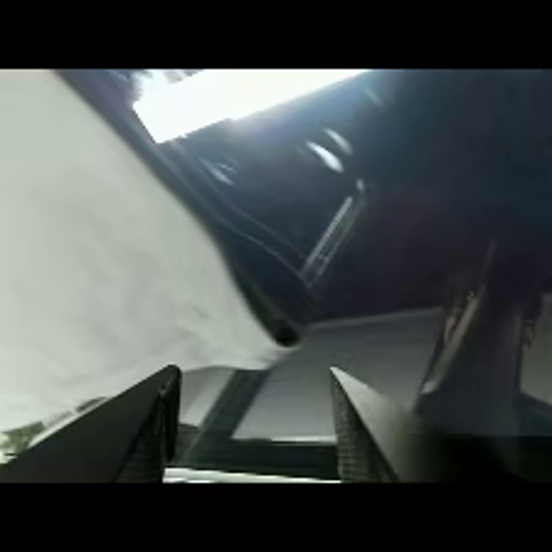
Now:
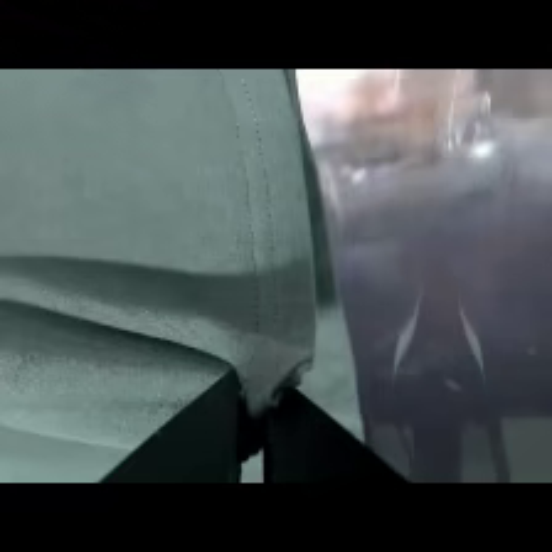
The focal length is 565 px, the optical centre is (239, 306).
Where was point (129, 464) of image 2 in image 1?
on the gripper
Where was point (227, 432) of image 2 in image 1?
on the gripper
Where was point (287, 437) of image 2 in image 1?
on the gripper
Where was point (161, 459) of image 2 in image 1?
on the gripper
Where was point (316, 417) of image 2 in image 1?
on the gripper
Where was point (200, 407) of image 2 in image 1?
on the gripper
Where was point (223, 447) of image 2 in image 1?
on the gripper
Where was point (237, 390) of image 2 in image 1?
on the gripper
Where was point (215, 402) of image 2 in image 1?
on the gripper
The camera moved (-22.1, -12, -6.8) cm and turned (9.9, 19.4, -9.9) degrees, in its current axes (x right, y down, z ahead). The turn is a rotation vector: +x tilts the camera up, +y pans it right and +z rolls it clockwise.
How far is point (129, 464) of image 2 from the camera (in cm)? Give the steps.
Match in image 1: it moves with the camera, so can't triangulate
Estimated depth: about 10.5 cm
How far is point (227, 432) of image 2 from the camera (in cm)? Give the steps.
Match in image 1: it moves with the camera, so can't triangulate
Estimated depth: about 12.1 cm
